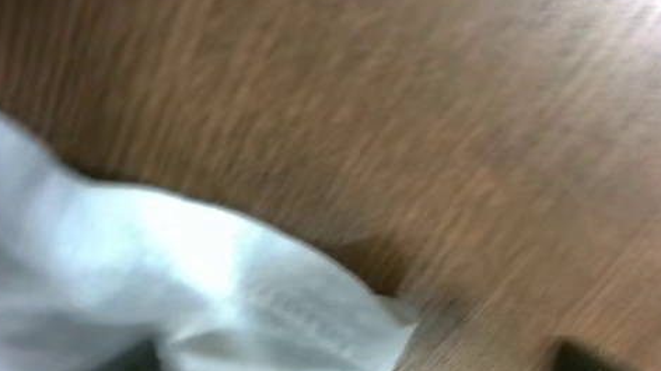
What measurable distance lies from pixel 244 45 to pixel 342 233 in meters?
0.043

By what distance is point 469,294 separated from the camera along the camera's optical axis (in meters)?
0.108

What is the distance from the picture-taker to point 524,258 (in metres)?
0.103

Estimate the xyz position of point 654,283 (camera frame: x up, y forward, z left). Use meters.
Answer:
(-0.024, 0.107, -0.080)

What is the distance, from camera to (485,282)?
10.6 centimetres

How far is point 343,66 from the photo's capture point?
83mm

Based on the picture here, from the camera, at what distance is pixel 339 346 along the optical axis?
112 mm

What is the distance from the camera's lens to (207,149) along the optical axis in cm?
9.0

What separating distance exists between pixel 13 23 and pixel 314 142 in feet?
0.179

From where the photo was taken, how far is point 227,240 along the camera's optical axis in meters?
0.097

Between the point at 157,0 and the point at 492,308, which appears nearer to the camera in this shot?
the point at 157,0

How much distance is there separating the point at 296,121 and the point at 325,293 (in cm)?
4.1

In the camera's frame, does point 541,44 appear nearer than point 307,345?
Yes

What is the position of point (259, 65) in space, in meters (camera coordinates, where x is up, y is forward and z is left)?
(0.022, 0.082, 0.013)

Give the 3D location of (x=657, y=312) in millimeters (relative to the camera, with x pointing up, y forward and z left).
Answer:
(-33, 112, -85)

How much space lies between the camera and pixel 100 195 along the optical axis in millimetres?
92

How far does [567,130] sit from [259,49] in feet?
0.203

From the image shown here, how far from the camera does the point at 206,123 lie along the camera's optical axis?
8.7 cm

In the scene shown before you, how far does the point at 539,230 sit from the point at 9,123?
0.359 feet

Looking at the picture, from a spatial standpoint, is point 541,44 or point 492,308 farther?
point 492,308
